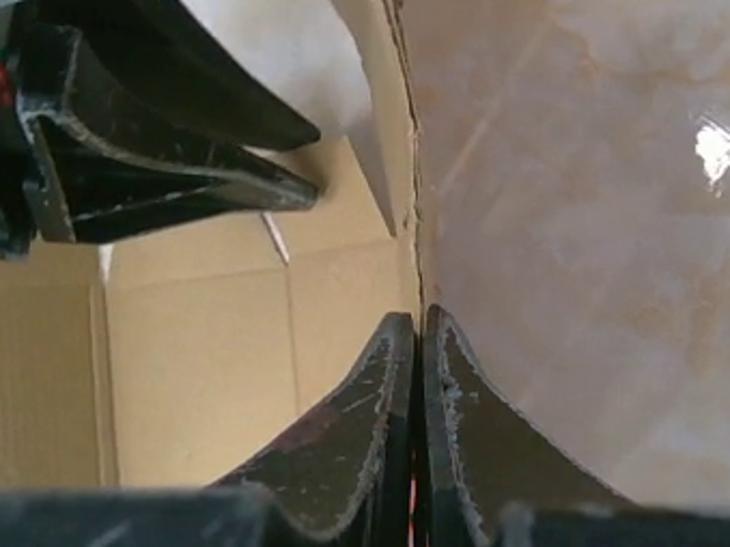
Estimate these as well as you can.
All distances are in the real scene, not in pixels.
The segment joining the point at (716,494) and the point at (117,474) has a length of 0.247 m.
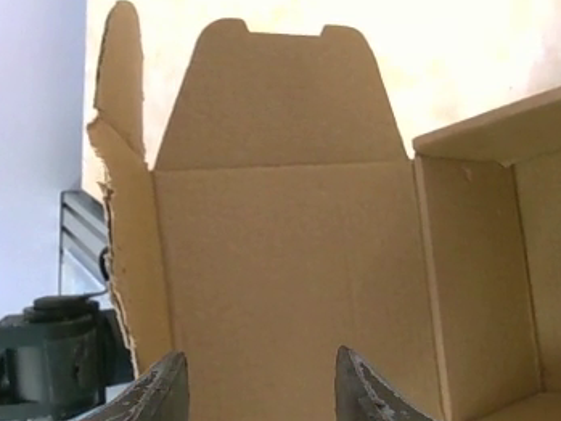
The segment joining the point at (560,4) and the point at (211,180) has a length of 0.159 m.
